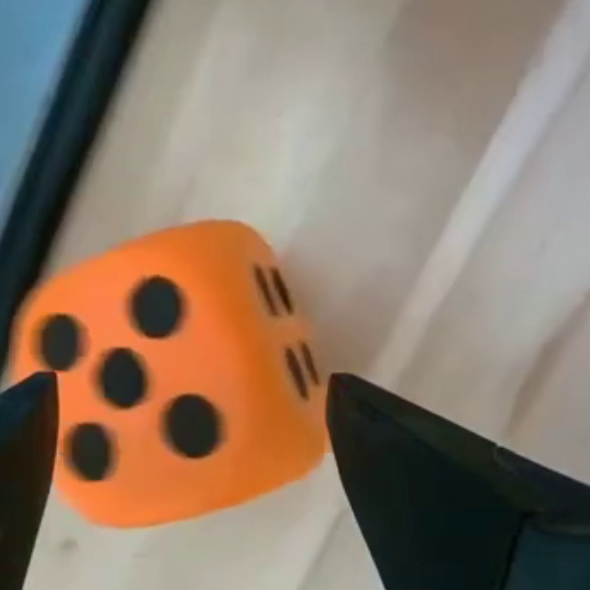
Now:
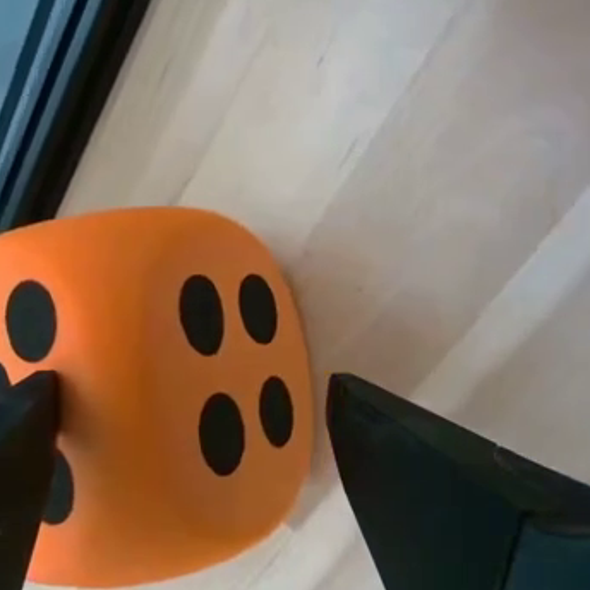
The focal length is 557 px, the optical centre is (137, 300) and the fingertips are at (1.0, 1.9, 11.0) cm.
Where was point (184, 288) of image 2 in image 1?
[255, 273]
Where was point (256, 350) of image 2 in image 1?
[291, 320]
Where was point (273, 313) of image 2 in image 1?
[288, 294]
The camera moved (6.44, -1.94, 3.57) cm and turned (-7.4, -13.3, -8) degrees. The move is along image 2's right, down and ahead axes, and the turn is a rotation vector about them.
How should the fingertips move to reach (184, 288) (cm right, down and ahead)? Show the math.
Match in image 1: (255, 273)
Lens distortion: small
With the camera's turn undone = (255, 273) rotated by (7.4, 13.3, 8) degrees = (411, 223)
Disparity in x = 411 - 184 = 227 px
Pixels from centre = 411 - 137 = 274 px
Depth = (focal length * move right - pixels from centre * move ahead) / disparity = (557 * 6.44 - 274 * 3.57) / 227 = (3587.08 - 978.18) / 227 = 2608.9 / 227 = 11.5 cm
Right of the camera = (x - centre x) * depth / focal length = (184 - 137) * 11.5 / 557 = 1.0 cm
Down from the camera = (y - centre y) * depth / focal length = (288 - 300) * 11.5 / 557 = -0.2 cm
From the fingertips = (right, down, depth) - fingertips = (1.0, -0.2, 11.5) - (1.0, 1.9, 11.0) = (0.0, -2.1, 0.5) cm
Would the fingertips close on that exact spot? no
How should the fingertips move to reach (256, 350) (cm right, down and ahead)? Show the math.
Match in image 1: (291, 320)
Lens distortion: small
With the camera's turn undone = (291, 320) rotated by (7.4, 13.3, 8) degrees = (443, 279)
Disparity in x = 443 - 256 = 187 px
Pixels from centre = 443 - 137 = 306 px
Depth = (focal length * move right - pixels from centre * move ahead) / disparity = (557 * 6.44 - 306 * 3.57) / 187 = (3587.08 - 1092.42) / 187 = 2494.66 / 187 = 13.3 cm
Right of the camera = (x - centre x) * depth / focal length = (256 - 137) * 13.3 / 557 = 2.8 cm
Down from the camera = (y - centre y) * depth / focal length = (350 - 300) * 13.3 / 557 = 1.2 cm
From the fingertips = (right, down, depth) - fingertips = (2.8, 1.2, 13.3) - (1.0, 1.9, 11.0) = (1.8, -0.7, 2.3) cm
Would the fingertips close on that exact spot? no
